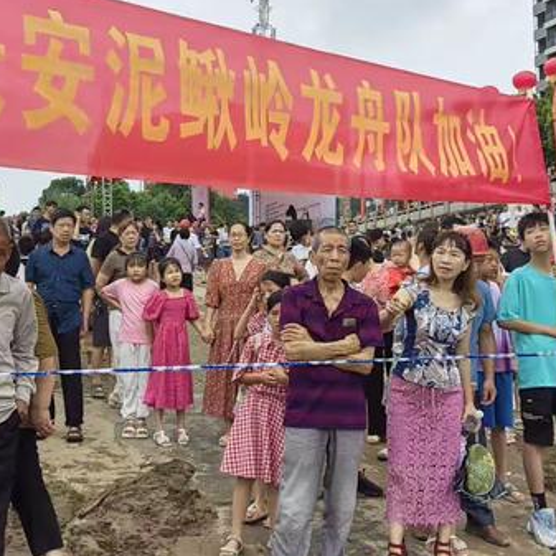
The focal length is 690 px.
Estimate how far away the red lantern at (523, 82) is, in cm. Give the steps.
Opposite edges: (511, 82), (538, 82)
Physical size ≈ 18.7 cm
Apparent size = 538 - 511 = 27 px
Distance = focal length * physical size / apparent size = 690 * 18.7 / 27 = 477.9 cm
